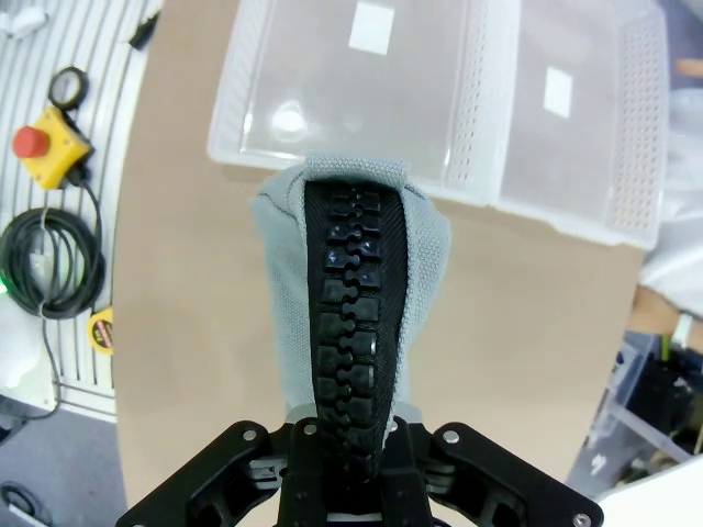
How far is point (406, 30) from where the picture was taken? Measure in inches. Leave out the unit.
12.8

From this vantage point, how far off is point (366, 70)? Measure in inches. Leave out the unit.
12.9

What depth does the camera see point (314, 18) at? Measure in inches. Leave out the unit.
12.2

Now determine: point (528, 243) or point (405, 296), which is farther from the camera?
point (528, 243)

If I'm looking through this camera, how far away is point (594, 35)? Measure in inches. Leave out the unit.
13.8

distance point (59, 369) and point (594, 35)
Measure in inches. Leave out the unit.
32.9

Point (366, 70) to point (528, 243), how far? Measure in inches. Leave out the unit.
9.2

